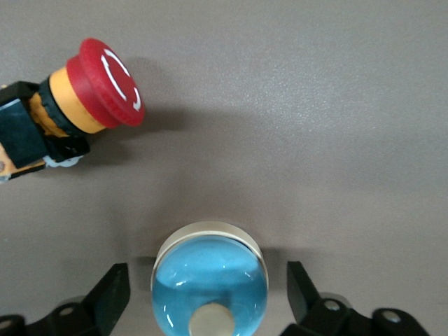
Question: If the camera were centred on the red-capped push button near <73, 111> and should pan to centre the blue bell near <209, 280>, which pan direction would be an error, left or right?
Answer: left

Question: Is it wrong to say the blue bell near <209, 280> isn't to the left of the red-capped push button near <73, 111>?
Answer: no

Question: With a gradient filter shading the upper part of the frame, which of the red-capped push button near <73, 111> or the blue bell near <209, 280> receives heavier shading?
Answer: the red-capped push button

